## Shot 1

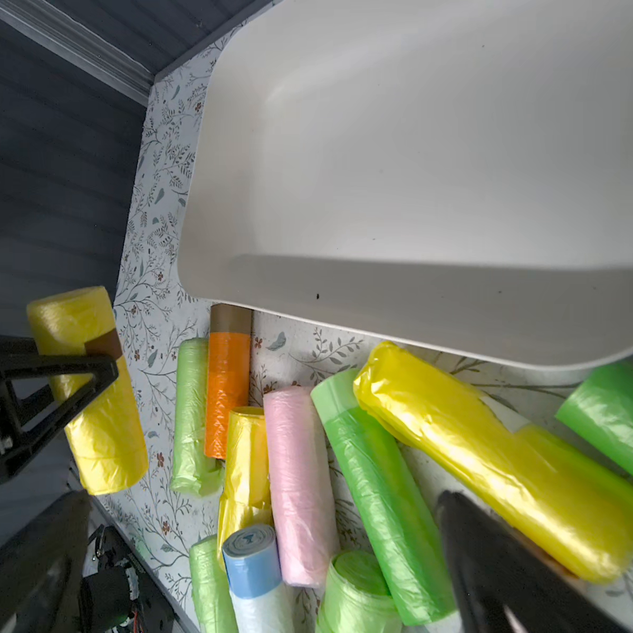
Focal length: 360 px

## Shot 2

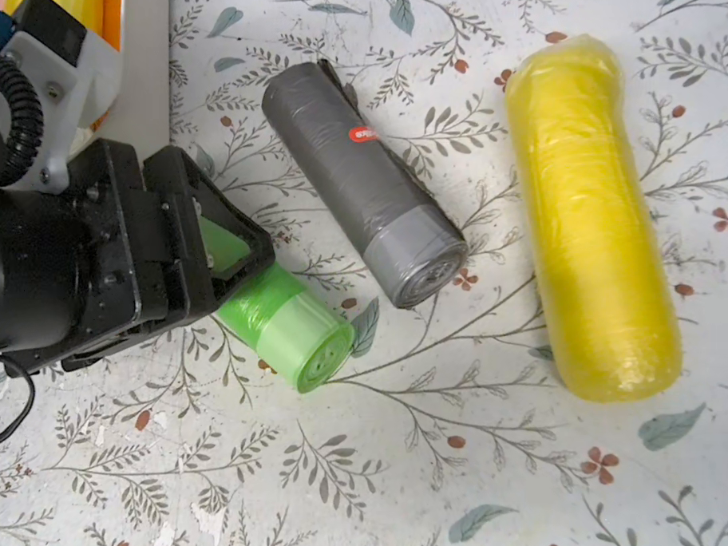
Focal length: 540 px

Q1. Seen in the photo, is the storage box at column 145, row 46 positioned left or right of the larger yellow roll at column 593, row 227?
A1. left

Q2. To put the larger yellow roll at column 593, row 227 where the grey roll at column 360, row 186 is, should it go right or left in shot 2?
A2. left

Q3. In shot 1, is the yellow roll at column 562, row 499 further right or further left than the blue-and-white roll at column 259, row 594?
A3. right

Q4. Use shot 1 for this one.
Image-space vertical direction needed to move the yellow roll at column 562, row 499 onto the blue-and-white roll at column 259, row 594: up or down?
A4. down

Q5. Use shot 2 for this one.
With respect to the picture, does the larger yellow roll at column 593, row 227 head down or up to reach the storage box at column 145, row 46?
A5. up

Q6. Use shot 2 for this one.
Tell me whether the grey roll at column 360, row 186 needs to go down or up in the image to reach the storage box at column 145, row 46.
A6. up

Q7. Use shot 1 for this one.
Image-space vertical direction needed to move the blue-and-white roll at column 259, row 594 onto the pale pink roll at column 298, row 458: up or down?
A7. up

